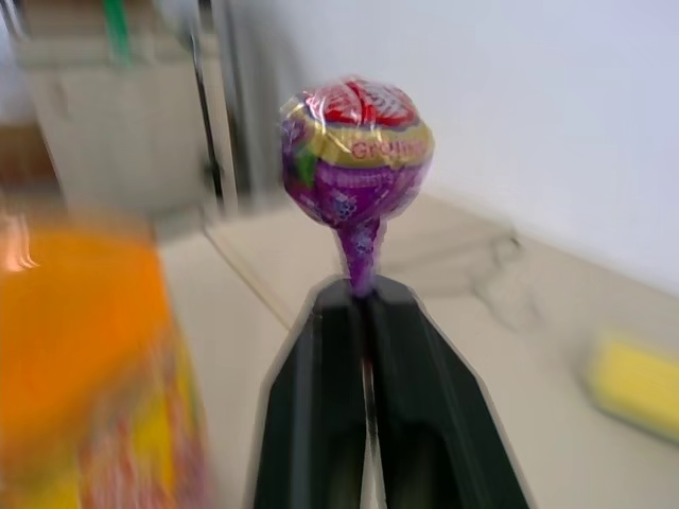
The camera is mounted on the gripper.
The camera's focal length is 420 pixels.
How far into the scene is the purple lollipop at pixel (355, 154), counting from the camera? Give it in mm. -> 78mm
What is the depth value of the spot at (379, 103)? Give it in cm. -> 8cm
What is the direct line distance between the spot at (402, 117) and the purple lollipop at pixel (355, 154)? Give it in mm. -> 13mm
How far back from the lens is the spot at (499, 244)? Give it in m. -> 0.54m
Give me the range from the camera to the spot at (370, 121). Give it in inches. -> 3in
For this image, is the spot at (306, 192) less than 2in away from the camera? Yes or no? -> no
